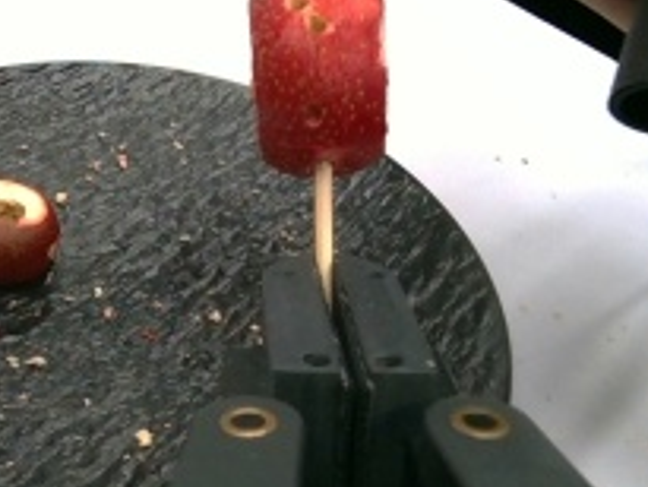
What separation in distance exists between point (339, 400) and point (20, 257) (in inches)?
5.13

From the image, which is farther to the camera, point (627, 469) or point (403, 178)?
point (403, 178)

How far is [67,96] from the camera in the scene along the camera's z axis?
0.805 feet

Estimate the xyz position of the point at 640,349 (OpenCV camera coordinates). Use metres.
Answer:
(0.112, 0.038, 0.257)

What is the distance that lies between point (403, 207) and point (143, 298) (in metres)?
0.100

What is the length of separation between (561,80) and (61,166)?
31.8 cm

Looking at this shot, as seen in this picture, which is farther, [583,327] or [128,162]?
[583,327]

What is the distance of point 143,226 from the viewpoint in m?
0.217

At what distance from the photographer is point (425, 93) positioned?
37.1 cm

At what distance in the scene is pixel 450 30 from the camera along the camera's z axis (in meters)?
0.451

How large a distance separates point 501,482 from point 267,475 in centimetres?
2.1

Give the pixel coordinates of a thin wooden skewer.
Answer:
[324, 222]

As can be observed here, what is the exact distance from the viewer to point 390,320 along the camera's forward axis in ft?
0.293

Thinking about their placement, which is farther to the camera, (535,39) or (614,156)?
(535,39)

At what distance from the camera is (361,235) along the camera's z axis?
0.782 feet

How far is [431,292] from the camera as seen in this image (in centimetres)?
21.9

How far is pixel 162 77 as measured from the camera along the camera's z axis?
0.268 m

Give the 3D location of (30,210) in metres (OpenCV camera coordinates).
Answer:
(-0.081, -0.009, 0.183)
